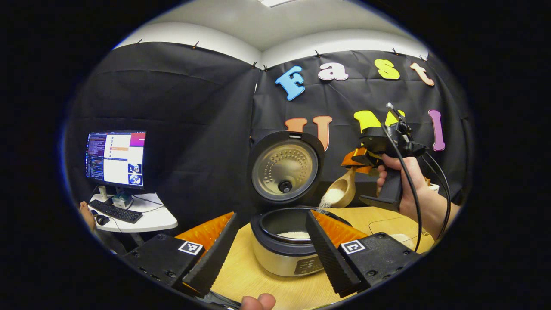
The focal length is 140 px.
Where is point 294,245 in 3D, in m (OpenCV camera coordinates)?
(0.037, 0.187, 0.199)

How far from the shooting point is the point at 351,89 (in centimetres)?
66.9

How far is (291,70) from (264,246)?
1.244 meters

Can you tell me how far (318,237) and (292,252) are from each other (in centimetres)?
13.4

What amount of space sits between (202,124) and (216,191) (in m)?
0.519

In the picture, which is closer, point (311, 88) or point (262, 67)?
point (311, 88)

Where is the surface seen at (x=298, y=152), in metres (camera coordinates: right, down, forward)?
(0.064, -0.012, 0.352)

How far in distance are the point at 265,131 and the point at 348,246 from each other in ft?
3.132

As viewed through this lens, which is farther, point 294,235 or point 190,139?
point 190,139

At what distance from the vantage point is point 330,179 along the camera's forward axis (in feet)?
2.367

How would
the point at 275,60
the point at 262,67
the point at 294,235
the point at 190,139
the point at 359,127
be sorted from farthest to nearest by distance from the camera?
the point at 275,60 > the point at 262,67 > the point at 190,139 > the point at 359,127 > the point at 294,235

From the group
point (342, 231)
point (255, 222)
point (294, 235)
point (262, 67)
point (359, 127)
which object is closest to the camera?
point (342, 231)

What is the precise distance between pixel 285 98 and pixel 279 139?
2.587 ft

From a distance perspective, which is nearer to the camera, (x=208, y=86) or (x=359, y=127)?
(x=359, y=127)

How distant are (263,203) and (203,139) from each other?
67.7 cm

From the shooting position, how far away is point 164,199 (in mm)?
617

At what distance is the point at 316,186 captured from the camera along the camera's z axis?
40.8 cm

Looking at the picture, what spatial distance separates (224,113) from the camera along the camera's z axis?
0.888 m

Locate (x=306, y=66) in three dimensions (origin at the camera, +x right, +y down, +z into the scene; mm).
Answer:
(261, -819, 856)

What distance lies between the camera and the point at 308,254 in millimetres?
171

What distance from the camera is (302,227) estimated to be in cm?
36.8

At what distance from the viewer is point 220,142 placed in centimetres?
87.2

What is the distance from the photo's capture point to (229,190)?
2.926 ft
